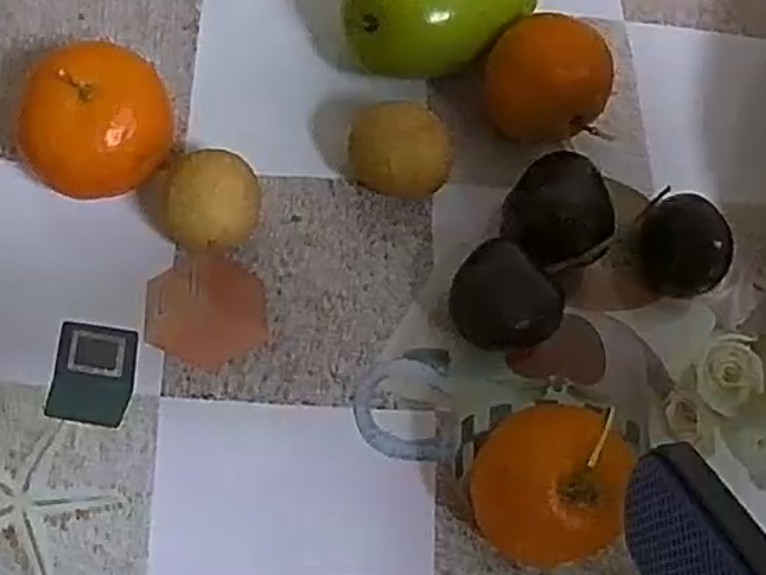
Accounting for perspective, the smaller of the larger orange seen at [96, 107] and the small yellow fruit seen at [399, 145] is the small yellow fruit.
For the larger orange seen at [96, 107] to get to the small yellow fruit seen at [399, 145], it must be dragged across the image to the right.
